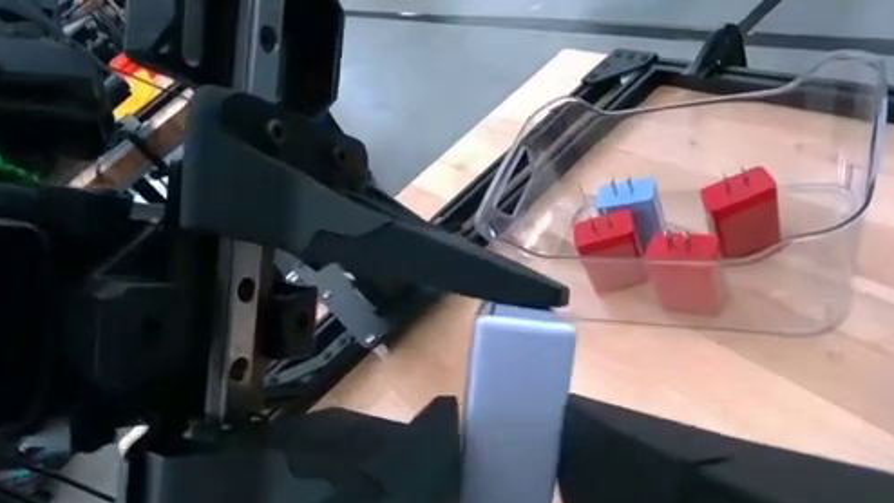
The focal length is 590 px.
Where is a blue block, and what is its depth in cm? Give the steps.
Location: (630, 192)
Endpoints: (610, 183), (663, 226)
Apparent size = √((663 - 610)² + (226 - 183)²) = 68 px
True size ≈ 5.5 cm
Depth = focal length · true size / apparent size = 590 · 5.5 / 68 = 47.7 cm
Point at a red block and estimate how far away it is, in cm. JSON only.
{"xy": [739, 199], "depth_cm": 41.0}
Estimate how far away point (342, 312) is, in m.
0.588
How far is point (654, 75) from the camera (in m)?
0.620
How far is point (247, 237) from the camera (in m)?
0.123
